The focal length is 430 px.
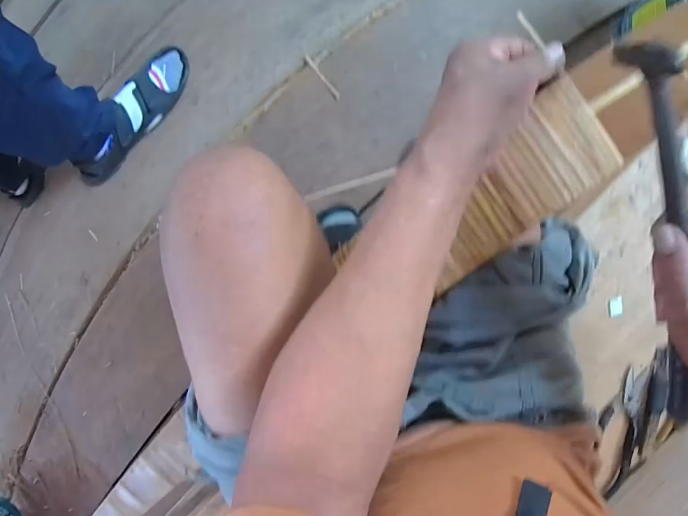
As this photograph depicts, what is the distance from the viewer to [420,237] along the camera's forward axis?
23.3cm

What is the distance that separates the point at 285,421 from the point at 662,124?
9.79 inches

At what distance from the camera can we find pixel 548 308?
0.996 feet

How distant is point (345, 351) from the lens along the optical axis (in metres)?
0.21

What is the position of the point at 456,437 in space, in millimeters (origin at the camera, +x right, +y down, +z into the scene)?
(79, 132, 288)

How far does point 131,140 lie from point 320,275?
624 mm

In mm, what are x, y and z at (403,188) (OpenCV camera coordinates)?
(32, -38, 233)

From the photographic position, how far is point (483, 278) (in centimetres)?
31.2

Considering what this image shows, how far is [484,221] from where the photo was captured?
30.1 cm

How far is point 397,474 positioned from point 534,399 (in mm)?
123

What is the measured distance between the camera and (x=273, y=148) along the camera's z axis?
28.95 inches

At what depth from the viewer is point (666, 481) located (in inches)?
15.87

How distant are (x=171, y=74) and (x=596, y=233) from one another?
73.9 cm

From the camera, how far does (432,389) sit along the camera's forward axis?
1.035 feet

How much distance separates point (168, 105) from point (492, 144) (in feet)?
2.19

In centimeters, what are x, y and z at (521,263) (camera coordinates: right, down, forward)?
(13.3, 0.3, 30.4)

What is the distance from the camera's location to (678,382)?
23.6cm
